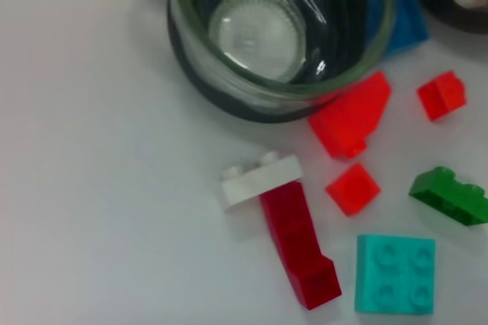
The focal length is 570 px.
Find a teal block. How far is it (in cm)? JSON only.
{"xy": [396, 274], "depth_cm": 24.0}
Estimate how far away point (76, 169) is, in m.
0.22
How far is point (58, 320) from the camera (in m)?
0.21
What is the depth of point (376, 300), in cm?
23.7
